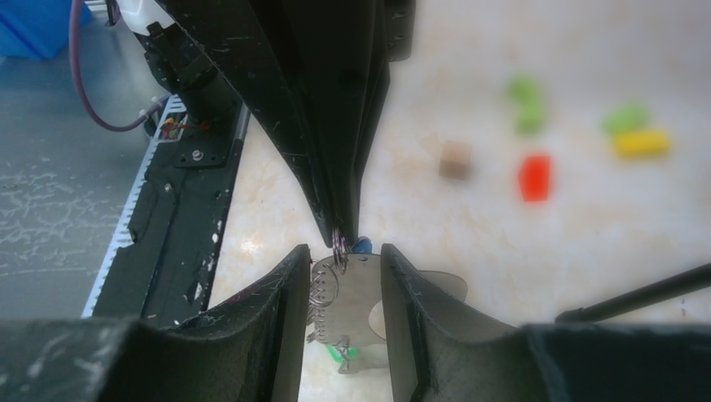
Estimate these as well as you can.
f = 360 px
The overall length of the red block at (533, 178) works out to 2 in.
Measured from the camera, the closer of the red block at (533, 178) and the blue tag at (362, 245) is the blue tag.
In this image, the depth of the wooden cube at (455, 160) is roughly 16 in.
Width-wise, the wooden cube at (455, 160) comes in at 1 in.
